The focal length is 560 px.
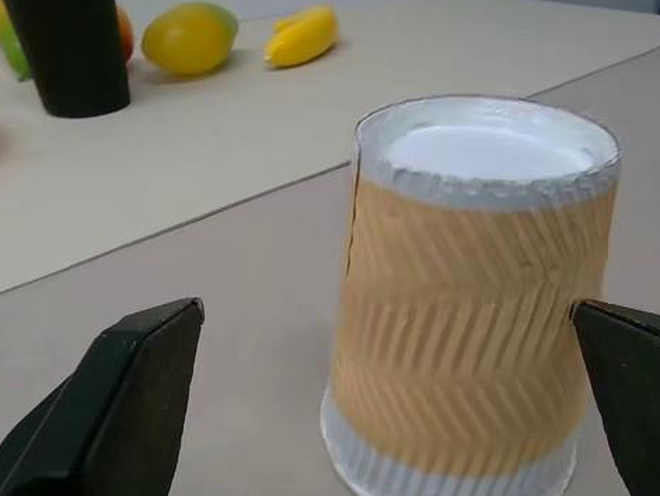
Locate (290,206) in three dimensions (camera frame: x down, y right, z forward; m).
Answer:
(-0.020, -0.019, 0.269)

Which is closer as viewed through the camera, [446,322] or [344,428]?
[446,322]

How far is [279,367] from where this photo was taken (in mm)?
172

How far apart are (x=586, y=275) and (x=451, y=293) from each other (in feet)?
0.09

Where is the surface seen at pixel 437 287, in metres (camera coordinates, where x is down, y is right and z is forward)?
(0.008, 0.021, 0.107)

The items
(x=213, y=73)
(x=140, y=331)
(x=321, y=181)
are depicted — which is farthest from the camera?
(x=213, y=73)

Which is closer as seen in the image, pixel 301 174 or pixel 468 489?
pixel 468 489

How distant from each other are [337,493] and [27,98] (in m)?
0.42

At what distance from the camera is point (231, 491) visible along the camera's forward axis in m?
0.14

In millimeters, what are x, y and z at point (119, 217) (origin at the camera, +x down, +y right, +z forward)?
(-14, -100, 266)

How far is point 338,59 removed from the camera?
51.8cm

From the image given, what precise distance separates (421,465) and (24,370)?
0.13 metres

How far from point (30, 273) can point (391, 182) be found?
0.18 m

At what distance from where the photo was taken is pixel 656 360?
0.244ft

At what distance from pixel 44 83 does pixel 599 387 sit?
39.8 centimetres

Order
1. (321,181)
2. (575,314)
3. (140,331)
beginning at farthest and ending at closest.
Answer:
1. (321,181)
2. (575,314)
3. (140,331)

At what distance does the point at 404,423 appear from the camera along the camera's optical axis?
12.1 cm

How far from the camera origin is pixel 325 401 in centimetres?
15.5

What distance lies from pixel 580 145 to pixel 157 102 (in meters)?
0.36

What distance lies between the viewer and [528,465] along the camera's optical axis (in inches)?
4.78

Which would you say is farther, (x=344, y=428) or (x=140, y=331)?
(x=344, y=428)

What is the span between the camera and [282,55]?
1.581ft

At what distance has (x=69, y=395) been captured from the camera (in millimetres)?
65
